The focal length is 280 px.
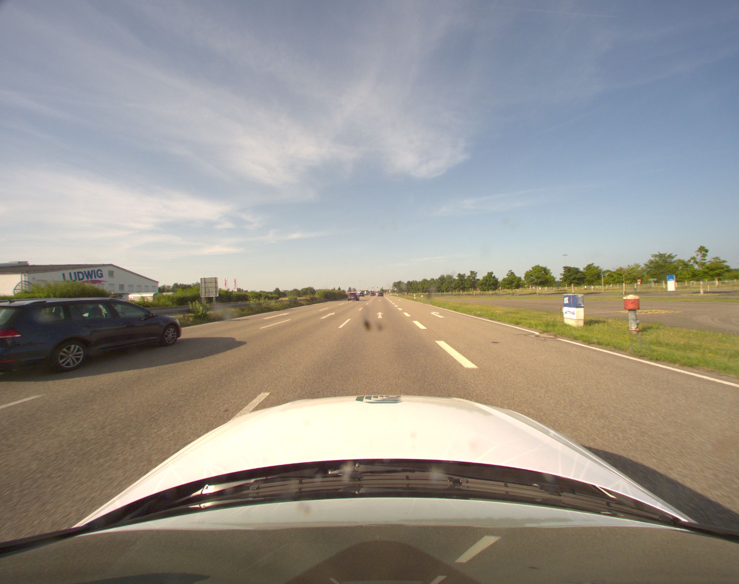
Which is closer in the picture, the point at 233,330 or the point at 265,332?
the point at 265,332

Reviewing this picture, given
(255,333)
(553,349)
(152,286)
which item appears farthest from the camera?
(152,286)

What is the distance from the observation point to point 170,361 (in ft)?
20.6

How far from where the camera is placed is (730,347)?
7243mm

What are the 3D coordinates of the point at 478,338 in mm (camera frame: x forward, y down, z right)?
(8922, 1547, 3358)

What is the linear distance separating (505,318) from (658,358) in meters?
7.90

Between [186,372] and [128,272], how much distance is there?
231 feet

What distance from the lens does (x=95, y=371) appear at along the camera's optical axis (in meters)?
5.61

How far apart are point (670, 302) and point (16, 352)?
44.7 meters

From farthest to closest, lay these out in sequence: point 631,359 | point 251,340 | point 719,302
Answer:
point 719,302 > point 251,340 > point 631,359

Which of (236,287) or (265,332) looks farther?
(236,287)

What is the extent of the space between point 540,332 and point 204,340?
37.7 ft

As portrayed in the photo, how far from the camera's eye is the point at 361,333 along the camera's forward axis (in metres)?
10.4

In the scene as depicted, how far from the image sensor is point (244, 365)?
234 inches

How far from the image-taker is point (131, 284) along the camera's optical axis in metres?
58.3

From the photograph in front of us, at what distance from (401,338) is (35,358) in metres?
8.22

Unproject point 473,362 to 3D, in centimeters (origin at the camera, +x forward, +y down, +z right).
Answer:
(595, 152, 212)

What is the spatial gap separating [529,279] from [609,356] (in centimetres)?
6792

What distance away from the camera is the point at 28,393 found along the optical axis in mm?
4425

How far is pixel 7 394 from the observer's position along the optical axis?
432 centimetres

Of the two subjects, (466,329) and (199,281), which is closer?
(466,329)

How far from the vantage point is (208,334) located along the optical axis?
10.5m

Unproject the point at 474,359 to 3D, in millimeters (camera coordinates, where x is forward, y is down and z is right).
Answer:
(6140, 1518, 2225)
